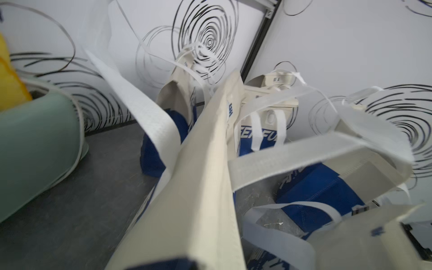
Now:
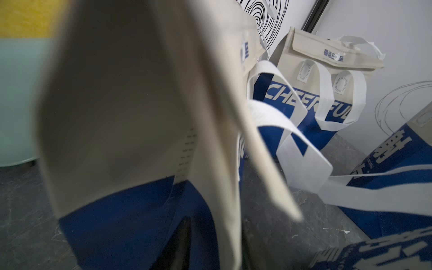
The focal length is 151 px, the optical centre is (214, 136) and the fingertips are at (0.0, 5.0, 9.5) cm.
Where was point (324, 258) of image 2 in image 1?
[255, 256]
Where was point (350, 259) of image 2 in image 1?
[263, 260]
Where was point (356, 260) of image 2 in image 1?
[264, 262]
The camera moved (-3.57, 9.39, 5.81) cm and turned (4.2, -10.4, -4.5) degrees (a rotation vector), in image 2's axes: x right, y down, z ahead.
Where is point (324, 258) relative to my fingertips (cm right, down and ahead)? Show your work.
Same point in image 1: (255, 256)
Lens distortion: small
With the camera's turn undone = (255, 256) rotated by (-4.2, 10.4, 4.5) degrees = (279, 289)
Disparity in x = 279 - 324 = -45 px
Pixels from centre = 279 - 214 = 65 px
Depth = (focal length * move right - pixels from centre * move ahead) / disparity = (151 * (-3.57) - 65 * 5.81) / (-45) = (-539.07 - 377.65) / (-45) = -916.72 / (-45) = 20.4 cm
Right of the camera ≈ 14.9 cm
Down from the camera ≈ 15.4 cm
From the fingertips = (right, down, depth) - fingertips = (14.9, 15.4, 20.4) - (0.0, 5.0, 9.5) = (14.9, 10.4, 10.9) cm
Between the fingers? no
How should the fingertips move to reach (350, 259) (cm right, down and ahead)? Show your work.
Same point in image 1: (263, 260)
Lens distortion: small
With the camera's turn undone = (263, 260) rotated by (-4.2, 10.4, 4.5) degrees = (288, 296)
Disparity in x = 288 - 350 = -62 px
Pixels from centre = 288 - 214 = 74 px
Depth = (focal length * move right - pixels from centre * move ahead) / disparity = (151 * (-3.57) - 74 * 5.81) / (-62) = (-539.07 - 429.94) / (-62) = -969.01 / (-62) = 15.6 cm
Right of the camera ≈ 14.1 cm
Down from the camera ≈ 12.0 cm
From the fingertips = (right, down, depth) - fingertips = (14.1, 12.0, 15.6) - (0.0, 5.0, 9.5) = (14.1, 7.0, 6.1) cm
Between the fingers? no
